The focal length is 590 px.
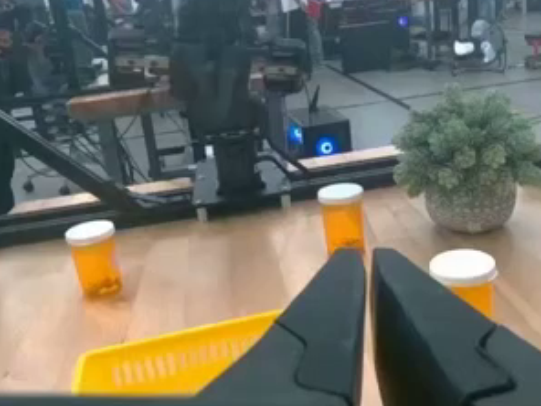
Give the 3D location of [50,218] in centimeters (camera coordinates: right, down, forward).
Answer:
(-27.3, 1.9, 74.7)

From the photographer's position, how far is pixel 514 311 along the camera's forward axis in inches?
17.73

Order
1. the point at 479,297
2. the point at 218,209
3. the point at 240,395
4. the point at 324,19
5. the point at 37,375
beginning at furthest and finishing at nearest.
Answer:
the point at 324,19 → the point at 218,209 → the point at 37,375 → the point at 479,297 → the point at 240,395

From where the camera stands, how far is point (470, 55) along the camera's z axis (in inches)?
178.94

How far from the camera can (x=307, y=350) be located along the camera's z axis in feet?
0.220

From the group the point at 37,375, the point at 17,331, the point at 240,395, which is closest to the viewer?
the point at 240,395

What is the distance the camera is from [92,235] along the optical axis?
55.4 centimetres

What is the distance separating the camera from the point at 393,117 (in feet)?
11.896

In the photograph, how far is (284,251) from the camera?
0.616m

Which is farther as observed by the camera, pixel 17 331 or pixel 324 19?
pixel 324 19

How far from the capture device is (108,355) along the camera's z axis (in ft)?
1.249

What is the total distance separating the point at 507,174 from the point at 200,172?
0.414 m

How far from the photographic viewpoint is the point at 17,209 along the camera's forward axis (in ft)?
2.607

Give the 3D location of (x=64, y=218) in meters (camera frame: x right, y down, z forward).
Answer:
(-0.253, 0.019, 0.741)

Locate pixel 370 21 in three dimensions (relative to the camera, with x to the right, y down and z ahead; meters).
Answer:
(0.781, -1.419, 4.491)

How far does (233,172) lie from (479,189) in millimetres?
312

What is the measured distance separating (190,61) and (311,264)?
0.751ft

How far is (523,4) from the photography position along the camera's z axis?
174.16 inches

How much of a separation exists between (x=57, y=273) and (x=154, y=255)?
10.2 cm

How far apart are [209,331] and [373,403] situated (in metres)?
0.116

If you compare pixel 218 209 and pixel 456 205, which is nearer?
pixel 456 205

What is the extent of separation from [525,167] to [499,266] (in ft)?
0.319

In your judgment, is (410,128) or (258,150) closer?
(410,128)
